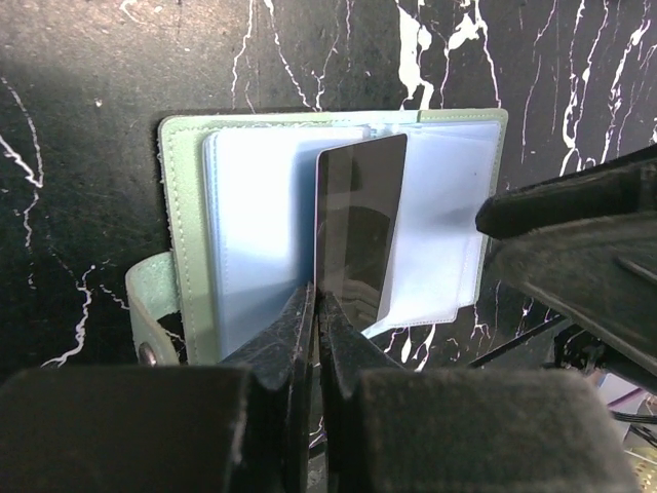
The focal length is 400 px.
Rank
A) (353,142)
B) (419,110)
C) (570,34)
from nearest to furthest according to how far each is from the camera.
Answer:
(353,142) → (419,110) → (570,34)

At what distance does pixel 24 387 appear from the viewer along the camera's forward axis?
0.033m

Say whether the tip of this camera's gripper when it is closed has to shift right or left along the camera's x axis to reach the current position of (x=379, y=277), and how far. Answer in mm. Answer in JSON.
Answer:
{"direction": "right", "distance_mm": 27}

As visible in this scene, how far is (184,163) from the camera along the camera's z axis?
0.120m

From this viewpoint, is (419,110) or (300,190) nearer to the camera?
(300,190)

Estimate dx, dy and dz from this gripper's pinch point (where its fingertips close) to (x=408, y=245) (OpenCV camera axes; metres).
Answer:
(0.041, -0.020, 0.034)

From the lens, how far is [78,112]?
0.104 m

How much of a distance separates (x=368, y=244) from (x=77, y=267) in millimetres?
102

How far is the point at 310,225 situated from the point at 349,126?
39 mm

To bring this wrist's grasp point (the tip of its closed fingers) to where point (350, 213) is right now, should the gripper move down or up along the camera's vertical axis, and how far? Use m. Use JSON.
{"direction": "up", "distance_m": 0.032}

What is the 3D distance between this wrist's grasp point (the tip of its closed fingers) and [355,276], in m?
0.023

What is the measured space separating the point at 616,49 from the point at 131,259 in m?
0.291

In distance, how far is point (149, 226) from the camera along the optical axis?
0.123 metres

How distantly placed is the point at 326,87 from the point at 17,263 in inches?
4.28

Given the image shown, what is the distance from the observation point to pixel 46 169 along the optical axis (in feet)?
0.340

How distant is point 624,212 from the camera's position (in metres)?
0.146

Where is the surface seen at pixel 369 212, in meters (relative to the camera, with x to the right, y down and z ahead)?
(0.019, -0.014, 0.158)

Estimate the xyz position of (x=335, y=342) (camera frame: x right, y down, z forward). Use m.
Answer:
(0.003, 0.022, 0.094)

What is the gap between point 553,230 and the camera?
0.122m

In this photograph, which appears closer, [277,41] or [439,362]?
[277,41]

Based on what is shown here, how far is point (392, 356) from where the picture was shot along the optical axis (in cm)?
21.3

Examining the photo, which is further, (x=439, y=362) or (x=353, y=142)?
(x=439, y=362)

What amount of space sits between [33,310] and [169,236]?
0.042 m

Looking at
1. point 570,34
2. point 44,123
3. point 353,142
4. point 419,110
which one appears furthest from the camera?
point 570,34

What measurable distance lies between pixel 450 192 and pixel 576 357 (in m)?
0.265

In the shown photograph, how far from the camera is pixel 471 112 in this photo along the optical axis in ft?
0.605

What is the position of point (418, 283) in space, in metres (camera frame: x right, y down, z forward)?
(0.047, 0.017, 0.197)
